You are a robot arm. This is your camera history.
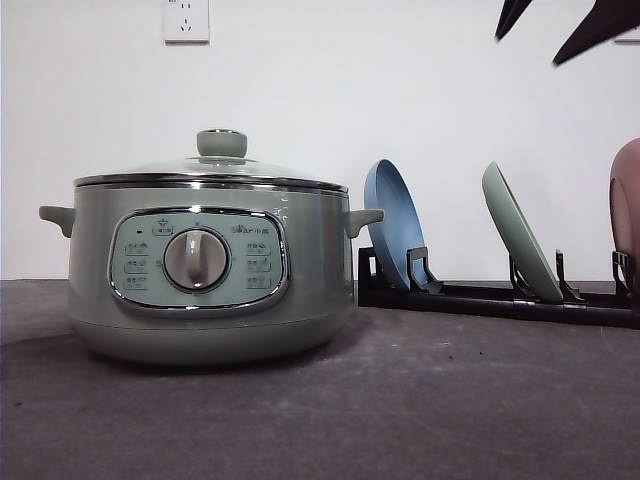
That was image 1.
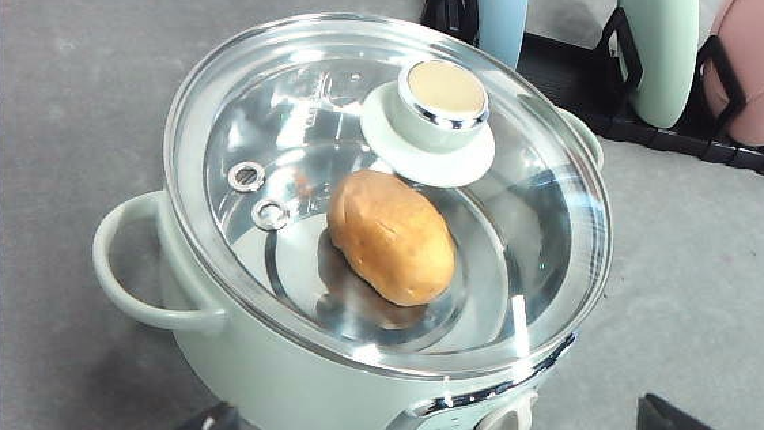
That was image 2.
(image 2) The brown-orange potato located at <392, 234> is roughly 63 millimeters across.
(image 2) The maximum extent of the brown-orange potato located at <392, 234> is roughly 91 millimeters.
